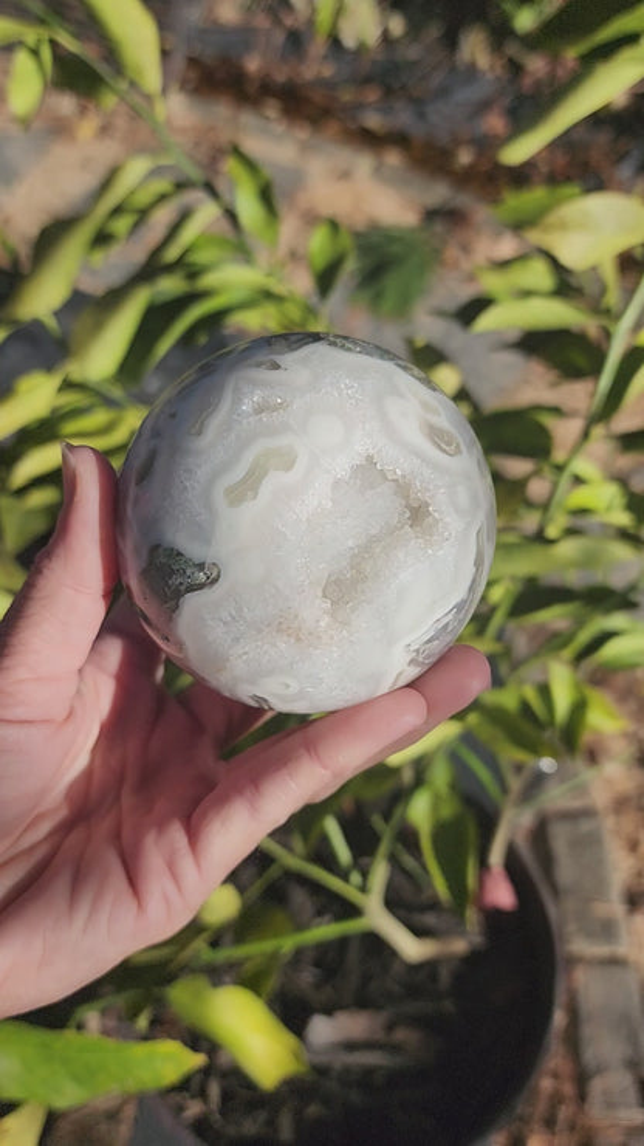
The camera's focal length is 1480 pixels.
From the viewpoint of this photo, the spot at 102,885 is 24.7 inches away.
The yellow-green leaf @ 240,1029 appears at a camera distance of 25.2 inches.
Of the spot at 0,716 and the green leaf @ 446,843, the more remote from the camera is the green leaf @ 446,843.
The z-distance from the camera to the spot at 106,556 is 23.5 inches.
Taking depth into account, the green leaf @ 446,843 and the yellow-green leaf @ 240,1029 are 5.4 inches apart.
A string stretched from the spot at 0,716 to the spot at 102,885 would measure 3.3 inches.
By my estimate, the spot at 386,508 is 21.7 inches from the camera.
